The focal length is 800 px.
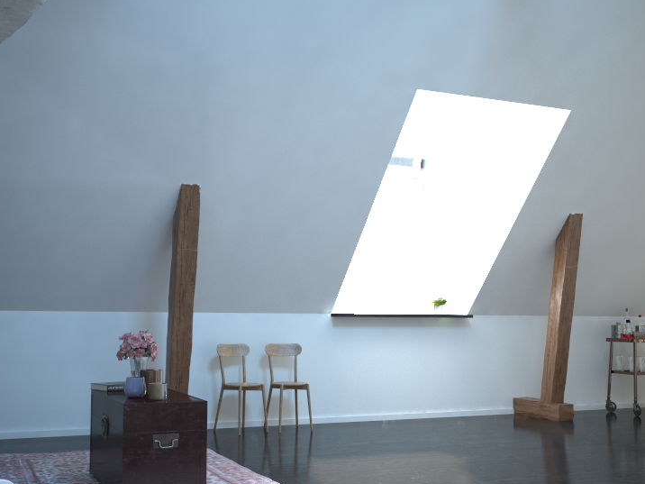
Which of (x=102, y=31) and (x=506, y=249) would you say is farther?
(x=506, y=249)

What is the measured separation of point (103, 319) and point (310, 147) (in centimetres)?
210

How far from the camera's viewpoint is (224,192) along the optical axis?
232 inches

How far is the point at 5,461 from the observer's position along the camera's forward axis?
4.82 meters

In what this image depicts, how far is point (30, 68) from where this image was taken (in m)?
4.86

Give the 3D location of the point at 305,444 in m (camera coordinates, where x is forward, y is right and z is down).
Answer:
(5.70, -0.12, 1.46)

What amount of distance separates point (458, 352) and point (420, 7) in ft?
11.1

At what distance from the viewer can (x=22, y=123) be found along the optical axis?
16.6 ft

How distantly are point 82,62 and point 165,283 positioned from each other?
1.93m

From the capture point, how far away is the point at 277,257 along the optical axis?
6.43 meters

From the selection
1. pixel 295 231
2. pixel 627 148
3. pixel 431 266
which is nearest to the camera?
pixel 295 231

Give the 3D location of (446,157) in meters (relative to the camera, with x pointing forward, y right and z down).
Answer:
(7.93, 1.21, -0.83)

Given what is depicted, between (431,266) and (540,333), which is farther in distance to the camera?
(431,266)

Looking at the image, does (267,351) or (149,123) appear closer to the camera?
(149,123)

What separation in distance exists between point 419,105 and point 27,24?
3.01m

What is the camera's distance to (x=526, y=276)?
7601 mm

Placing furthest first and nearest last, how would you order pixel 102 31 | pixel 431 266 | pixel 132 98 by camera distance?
pixel 431 266 > pixel 132 98 > pixel 102 31

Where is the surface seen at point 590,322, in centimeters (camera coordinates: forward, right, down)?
(831, 274, 82)

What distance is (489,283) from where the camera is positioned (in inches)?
295

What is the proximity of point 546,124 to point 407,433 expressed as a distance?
2804 millimetres

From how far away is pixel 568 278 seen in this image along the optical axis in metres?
7.32

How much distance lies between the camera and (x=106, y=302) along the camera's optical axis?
612 cm

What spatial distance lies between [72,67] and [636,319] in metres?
6.37
